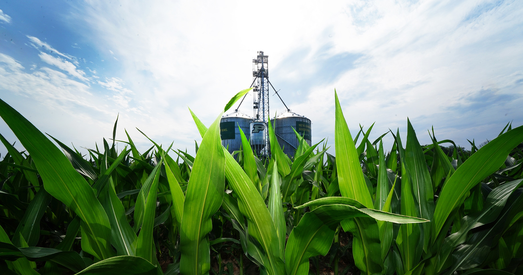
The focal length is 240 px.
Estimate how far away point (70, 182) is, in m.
0.793
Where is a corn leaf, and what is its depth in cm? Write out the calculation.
Position in the image: (349, 163)
Opposite edges: (334, 91), (366, 207)
Size in pixels = sqrt((366 - 334)^2 + (207 - 91)^2) = 120 px
Actual size: about 39.9 cm
Distance = focal length * actual size / size in pixels = 240 * 39.9 / 120 = 79.8 cm
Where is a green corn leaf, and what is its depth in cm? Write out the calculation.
Position in the image: (419, 181)
Opposite edges: (408, 119), (428, 249)
Size in pixels = sqrt((428 - 408)^2 + (249 - 119)^2) = 132 px
Actual size: about 45.1 cm
Distance = focal length * actual size / size in pixels = 240 * 45.1 / 132 = 82.0 cm
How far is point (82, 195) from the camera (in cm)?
79.6
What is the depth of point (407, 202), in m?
0.820
